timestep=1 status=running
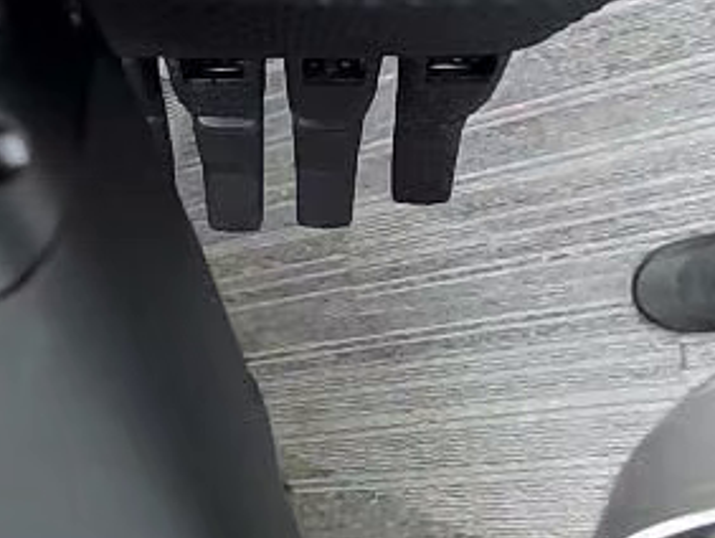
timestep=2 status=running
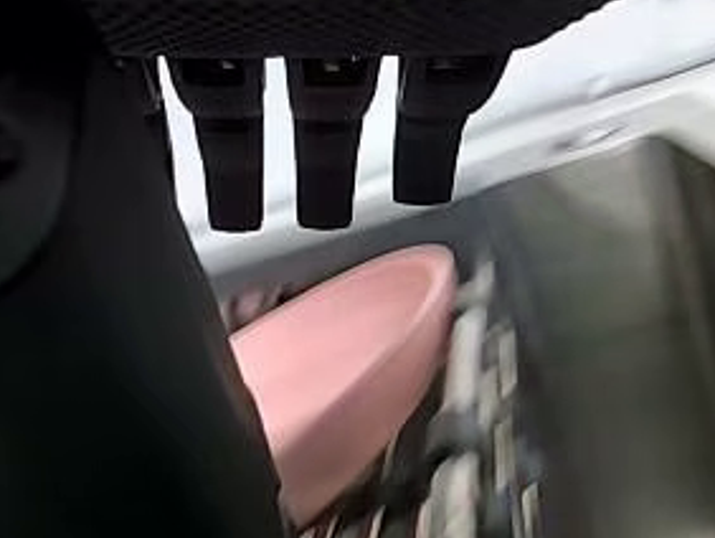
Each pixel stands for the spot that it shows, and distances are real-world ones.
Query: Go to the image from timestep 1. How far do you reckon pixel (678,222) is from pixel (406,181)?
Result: approximately 45.6 cm
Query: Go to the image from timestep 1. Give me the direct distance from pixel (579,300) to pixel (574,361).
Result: approximately 4.6 cm
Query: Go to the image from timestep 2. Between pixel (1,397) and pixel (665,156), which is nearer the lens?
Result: pixel (1,397)
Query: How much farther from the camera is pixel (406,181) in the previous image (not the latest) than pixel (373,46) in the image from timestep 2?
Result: 9.1 cm
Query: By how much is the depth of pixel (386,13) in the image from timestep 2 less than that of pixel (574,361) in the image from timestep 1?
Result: 52.2 cm
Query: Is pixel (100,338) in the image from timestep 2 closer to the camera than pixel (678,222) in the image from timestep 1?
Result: yes
